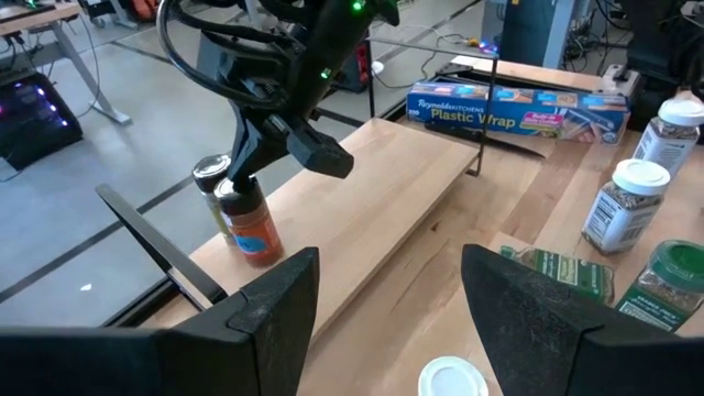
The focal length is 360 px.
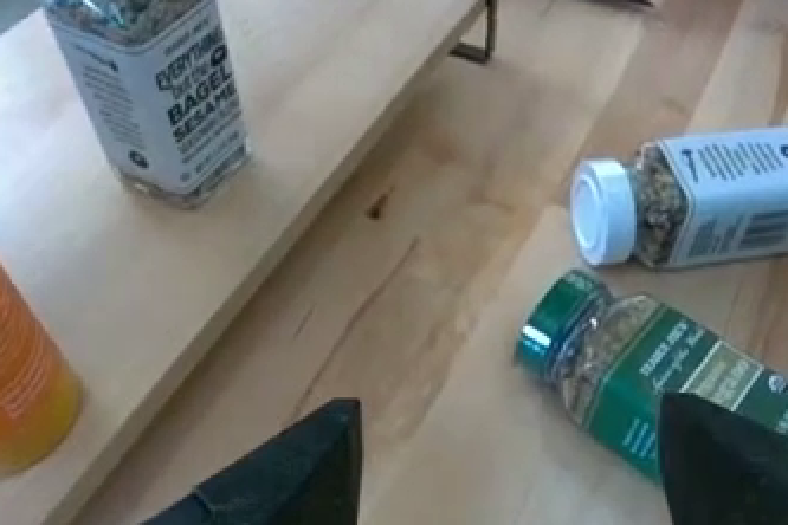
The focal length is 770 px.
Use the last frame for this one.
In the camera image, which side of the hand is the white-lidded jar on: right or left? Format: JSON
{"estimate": "left"}
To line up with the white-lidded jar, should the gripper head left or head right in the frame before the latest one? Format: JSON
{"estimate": "right"}
